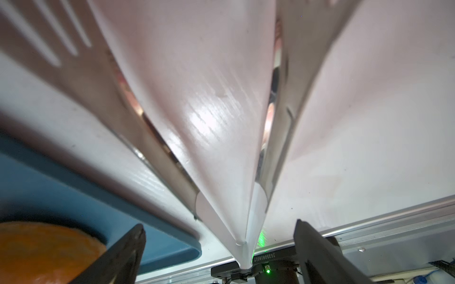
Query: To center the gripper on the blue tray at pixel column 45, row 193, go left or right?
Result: left
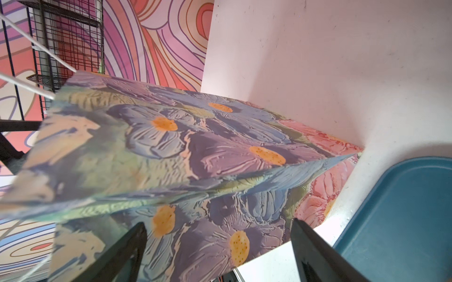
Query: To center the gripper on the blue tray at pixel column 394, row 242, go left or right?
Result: right
